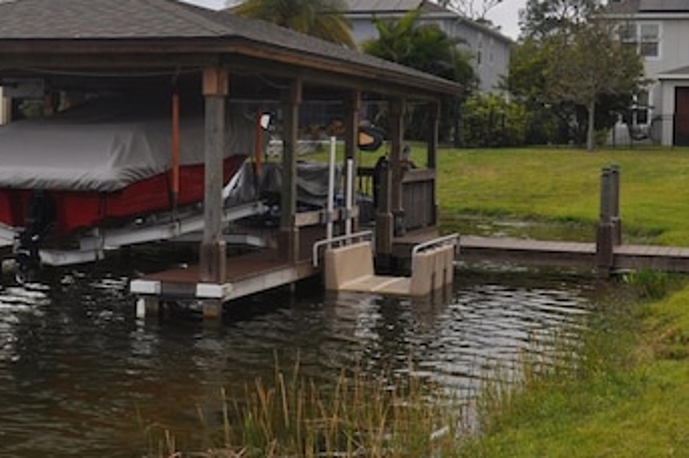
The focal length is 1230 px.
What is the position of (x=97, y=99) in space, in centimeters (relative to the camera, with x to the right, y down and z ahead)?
(-402, -210, 1978)

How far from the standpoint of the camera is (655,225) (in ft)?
96.0

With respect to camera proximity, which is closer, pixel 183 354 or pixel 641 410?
pixel 641 410

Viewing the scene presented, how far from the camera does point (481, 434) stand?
10327 millimetres

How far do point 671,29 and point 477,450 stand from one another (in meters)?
51.0

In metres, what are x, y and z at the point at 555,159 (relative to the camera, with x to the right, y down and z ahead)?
(7.51, -2.48, 44.15)

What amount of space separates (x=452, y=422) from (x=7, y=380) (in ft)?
17.1

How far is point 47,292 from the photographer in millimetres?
19584

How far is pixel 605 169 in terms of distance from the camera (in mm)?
22340

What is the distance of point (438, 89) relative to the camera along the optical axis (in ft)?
83.7

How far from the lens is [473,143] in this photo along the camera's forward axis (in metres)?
52.5

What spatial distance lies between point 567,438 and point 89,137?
32.6 ft

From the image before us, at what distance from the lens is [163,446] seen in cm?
1019

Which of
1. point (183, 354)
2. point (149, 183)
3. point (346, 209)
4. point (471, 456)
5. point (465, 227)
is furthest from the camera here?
point (465, 227)

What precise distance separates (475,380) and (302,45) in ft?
30.0

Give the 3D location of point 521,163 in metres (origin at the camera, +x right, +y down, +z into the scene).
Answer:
(6.18, -2.29, 43.28)

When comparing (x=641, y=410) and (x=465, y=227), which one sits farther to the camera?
(x=465, y=227)

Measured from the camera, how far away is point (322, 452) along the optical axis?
33.1 ft

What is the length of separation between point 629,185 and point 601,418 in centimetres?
2771

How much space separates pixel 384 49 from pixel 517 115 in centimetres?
642

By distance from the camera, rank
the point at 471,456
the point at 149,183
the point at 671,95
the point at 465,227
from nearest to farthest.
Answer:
the point at 471,456, the point at 149,183, the point at 465,227, the point at 671,95

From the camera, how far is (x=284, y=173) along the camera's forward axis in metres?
19.0

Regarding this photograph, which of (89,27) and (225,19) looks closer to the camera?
(89,27)
